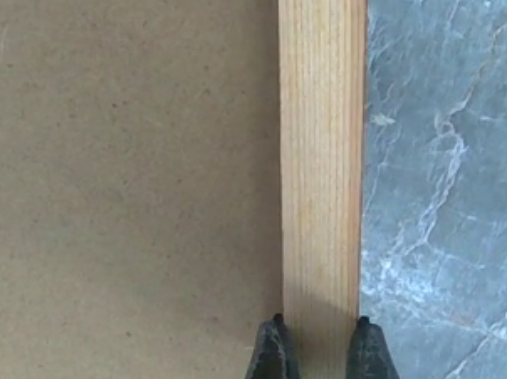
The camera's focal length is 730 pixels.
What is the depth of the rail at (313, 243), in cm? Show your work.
Physical size ~ 1.4 cm
Endpoints: (282, 243), (360, 243)
Size in pixels = 360 - 282 = 78 px
Distance = focal length * physical size / size in pixels = 730 * 1.4 / 78 = 13.1 cm
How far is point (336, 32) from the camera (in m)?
0.12
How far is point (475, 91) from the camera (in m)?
0.20
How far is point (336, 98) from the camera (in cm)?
12.0
